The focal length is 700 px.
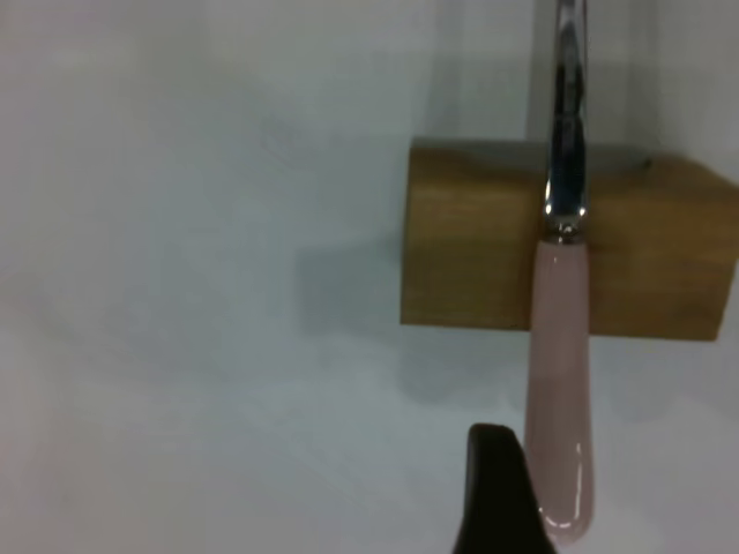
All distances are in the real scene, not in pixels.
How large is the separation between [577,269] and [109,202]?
0.378 ft

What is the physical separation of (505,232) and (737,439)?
104 millimetres

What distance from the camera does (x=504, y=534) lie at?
87 millimetres

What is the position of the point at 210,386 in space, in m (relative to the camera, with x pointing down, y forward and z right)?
(0.029, 0.195, -0.042)

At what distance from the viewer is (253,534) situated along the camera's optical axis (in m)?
0.21

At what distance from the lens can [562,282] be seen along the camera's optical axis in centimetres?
13.6

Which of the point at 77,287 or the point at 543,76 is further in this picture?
the point at 77,287

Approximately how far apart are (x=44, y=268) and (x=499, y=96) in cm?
12.4

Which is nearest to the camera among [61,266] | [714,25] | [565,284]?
[565,284]

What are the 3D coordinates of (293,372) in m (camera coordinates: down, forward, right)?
(0.024, 0.192, -0.019)

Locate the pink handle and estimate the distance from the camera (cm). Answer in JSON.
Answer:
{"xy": [562, 380], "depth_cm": 13.6}

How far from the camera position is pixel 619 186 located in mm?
139

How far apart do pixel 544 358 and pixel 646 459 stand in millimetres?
79

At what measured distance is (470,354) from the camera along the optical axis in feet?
0.62

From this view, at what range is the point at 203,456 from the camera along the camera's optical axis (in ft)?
0.67

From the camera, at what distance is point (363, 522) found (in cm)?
20.8

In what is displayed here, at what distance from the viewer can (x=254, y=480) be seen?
20.5cm

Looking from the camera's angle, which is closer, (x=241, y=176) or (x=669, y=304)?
(x=669, y=304)
